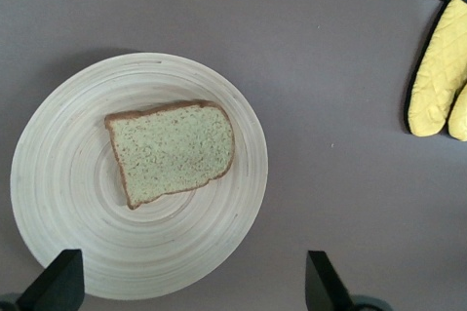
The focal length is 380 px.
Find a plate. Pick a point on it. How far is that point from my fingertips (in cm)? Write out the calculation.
Where the fingertips would meet: at (194, 272), depth ≈ 16.4 cm
Plate: at (147, 252), depth ≈ 48.9 cm
Ahead = object depth − fingertip depth = 48.9 − 16.4 = 32.5 cm
Right of the fingertips ≈ -8.1 cm
Down from the fingertips ≈ 9.6 cm
Distance = √(ahead² + right² + down²) = √(32.5² + (-8.1)² + 9.6²) = 34.8 cm
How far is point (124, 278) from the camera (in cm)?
47.8
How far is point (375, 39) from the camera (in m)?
0.575
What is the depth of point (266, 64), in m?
0.515
